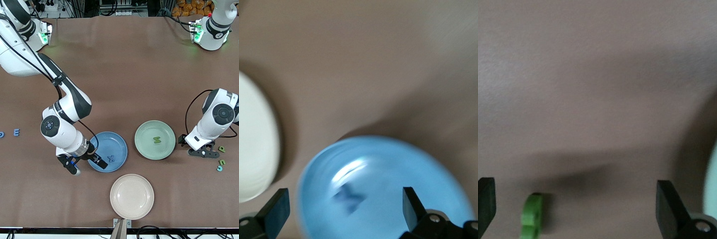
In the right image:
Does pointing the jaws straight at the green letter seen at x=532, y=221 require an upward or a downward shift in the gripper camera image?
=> Down, in the image.
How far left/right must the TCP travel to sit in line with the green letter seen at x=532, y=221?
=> 3.1 centimeters to the left, more or less.
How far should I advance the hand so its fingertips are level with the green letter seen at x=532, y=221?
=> 1.6 centimeters more.
